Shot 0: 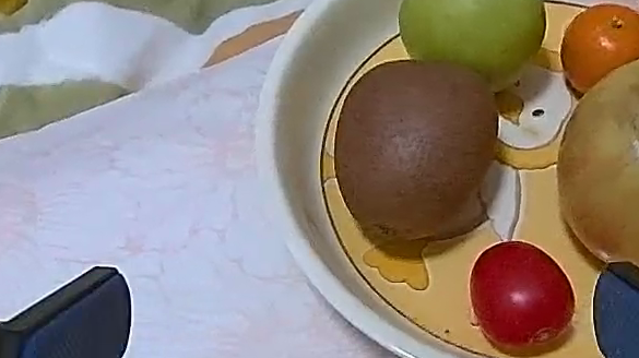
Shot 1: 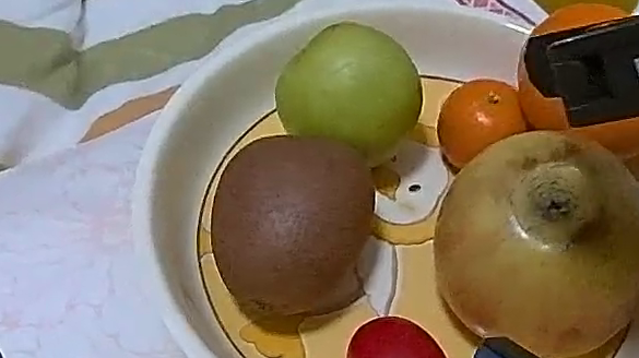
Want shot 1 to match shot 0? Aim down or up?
down
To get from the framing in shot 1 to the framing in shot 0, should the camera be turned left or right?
left
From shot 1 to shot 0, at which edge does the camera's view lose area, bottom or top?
top
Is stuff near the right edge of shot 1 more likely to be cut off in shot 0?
yes
